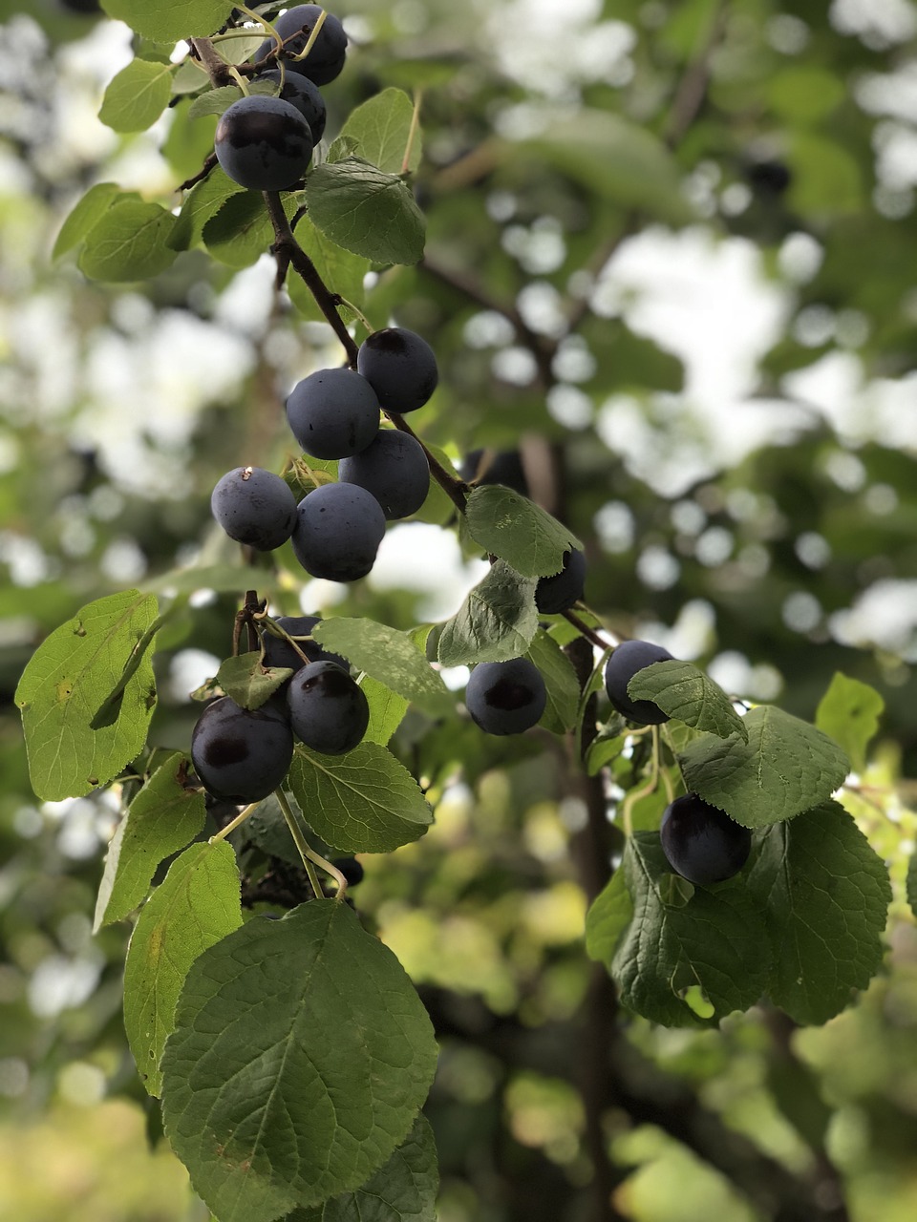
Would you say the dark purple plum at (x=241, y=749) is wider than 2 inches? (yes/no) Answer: no
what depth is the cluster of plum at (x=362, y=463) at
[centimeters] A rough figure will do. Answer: ~42 centimeters
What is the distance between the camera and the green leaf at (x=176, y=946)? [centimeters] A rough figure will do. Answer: ~41 centimeters
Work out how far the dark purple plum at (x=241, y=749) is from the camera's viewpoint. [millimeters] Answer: ~379 millimeters
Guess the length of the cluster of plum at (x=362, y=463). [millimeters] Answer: ~64 millimeters
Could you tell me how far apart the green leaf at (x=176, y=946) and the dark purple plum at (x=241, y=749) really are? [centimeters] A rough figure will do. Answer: ~7 centimeters
